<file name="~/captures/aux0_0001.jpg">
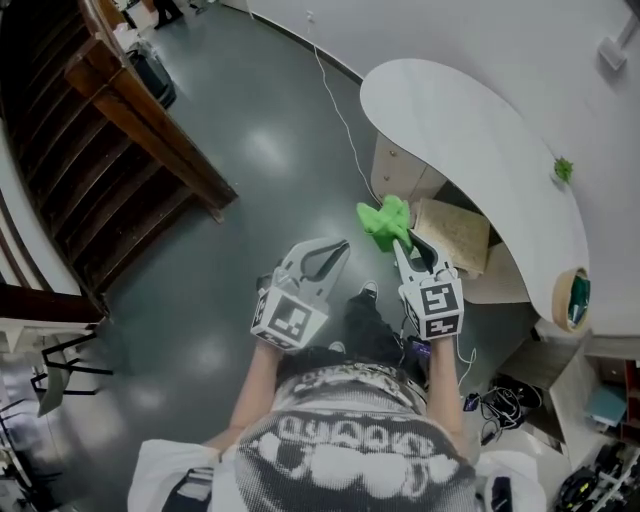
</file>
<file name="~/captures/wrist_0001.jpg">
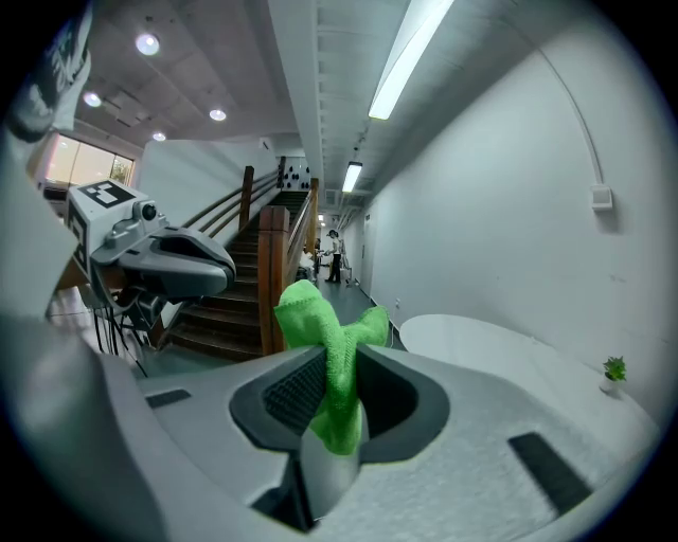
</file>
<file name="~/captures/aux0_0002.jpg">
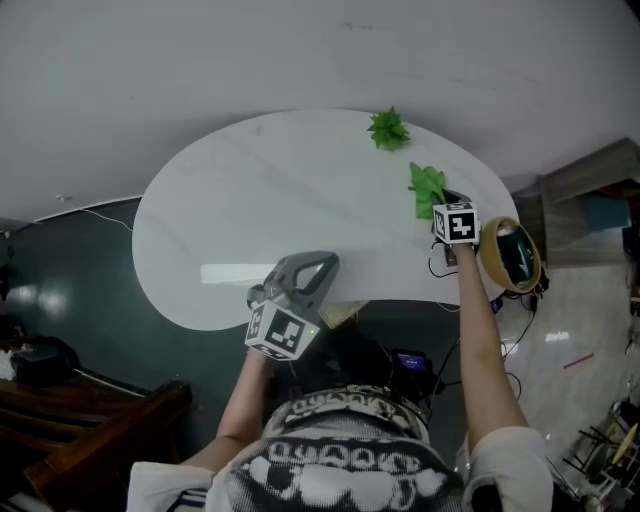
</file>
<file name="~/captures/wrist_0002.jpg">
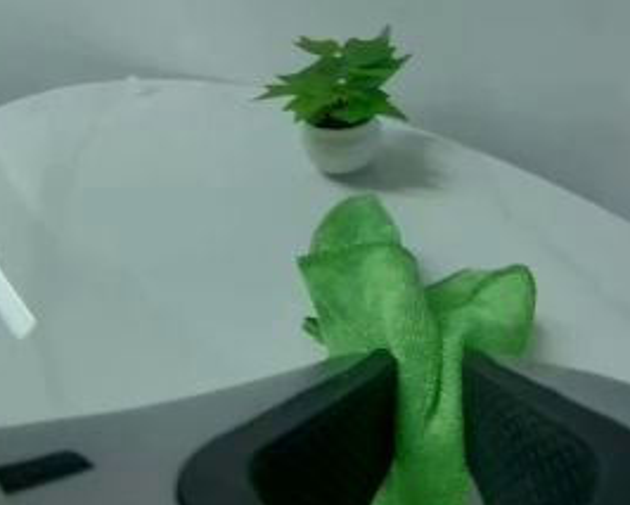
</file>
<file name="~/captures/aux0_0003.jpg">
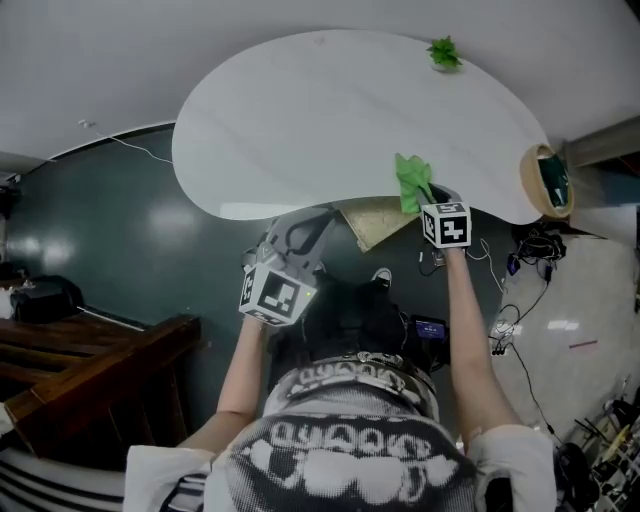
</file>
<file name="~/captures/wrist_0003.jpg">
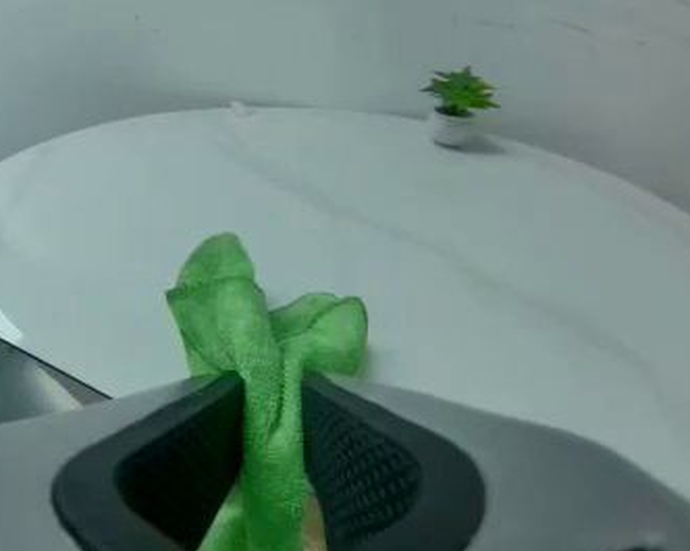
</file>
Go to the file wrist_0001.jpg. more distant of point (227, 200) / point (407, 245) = point (227, 200)
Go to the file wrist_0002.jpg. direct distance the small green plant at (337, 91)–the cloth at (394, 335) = 0.17m
